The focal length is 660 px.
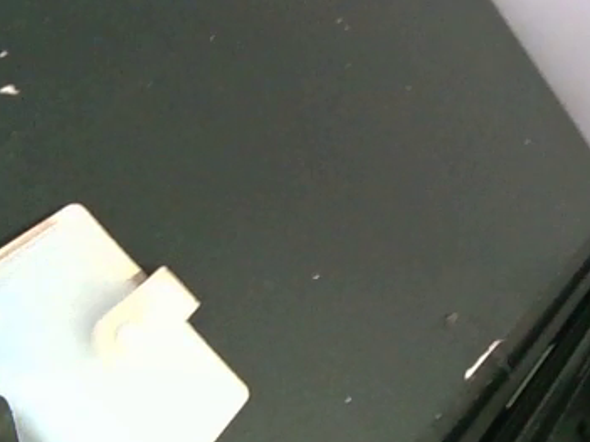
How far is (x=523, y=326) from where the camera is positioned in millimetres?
424

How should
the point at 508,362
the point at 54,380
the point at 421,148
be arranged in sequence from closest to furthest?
1. the point at 54,380
2. the point at 508,362
3. the point at 421,148

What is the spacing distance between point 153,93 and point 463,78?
288 mm

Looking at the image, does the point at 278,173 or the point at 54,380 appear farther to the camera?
the point at 278,173

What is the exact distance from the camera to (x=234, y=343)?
0.915 feet

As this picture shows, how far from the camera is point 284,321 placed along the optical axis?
30.0cm

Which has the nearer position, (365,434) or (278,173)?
(365,434)

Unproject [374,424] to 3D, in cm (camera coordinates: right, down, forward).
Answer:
(3.7, 9.4, 30.5)

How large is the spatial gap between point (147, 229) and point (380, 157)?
0.173 metres

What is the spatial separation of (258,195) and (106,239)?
88mm

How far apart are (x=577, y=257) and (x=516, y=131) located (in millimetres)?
112

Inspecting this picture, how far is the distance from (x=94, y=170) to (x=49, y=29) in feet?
0.235

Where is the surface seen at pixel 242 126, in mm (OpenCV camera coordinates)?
(-26, -48, 340)

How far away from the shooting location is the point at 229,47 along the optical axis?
36.2 centimetres

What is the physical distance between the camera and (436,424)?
33.1 cm

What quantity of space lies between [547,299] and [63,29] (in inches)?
13.91

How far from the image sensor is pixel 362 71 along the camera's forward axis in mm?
433

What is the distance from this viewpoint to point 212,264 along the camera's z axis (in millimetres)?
290

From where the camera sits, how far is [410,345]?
0.344 metres

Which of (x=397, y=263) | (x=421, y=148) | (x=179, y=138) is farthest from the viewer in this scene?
(x=421, y=148)

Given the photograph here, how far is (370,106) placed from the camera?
41.9cm

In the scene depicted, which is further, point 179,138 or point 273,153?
point 273,153

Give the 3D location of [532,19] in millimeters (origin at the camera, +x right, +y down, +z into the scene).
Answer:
(246, -209, 670)
